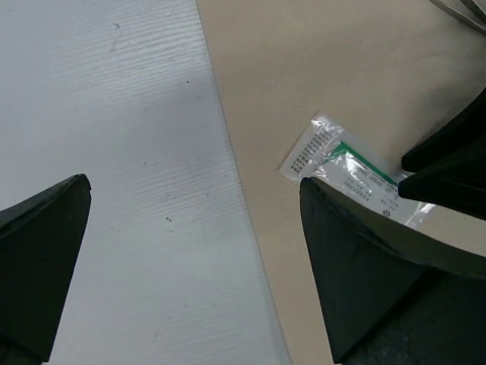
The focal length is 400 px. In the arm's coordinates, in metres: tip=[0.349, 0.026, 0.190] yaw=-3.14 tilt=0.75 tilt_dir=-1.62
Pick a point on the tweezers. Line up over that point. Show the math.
Tweezers: pixel (484, 23)
Spot straight below the gripper: (196, 129)
Error right in the picture ≈ 0.230 m
Error up in the picture ≈ 0.088 m
Picture right, in the arm's axes = (cos(yaw), sin(yaw)) = (cos(-3.14), sin(-3.14)) = (-1.000, -0.002)
Picture up, in the arm's axes = (-sin(yaw), cos(yaw)) = (0.002, -1.000)
Move = error right × picture right + error up × picture up = 0.230 × (-1.000, -0.002) + 0.088 × (0.002, -1.000) = (-0.230, -0.088) m
Target = tip + move = (0.349, 0.026) + (-0.230, -0.088) = (0.119, -0.062) m
Distance to move = √((-0.230)² + (-0.088)²) = 0.246 m
Already lined up (within 0.02 m)? 0.246 ≥ 0.02, so no
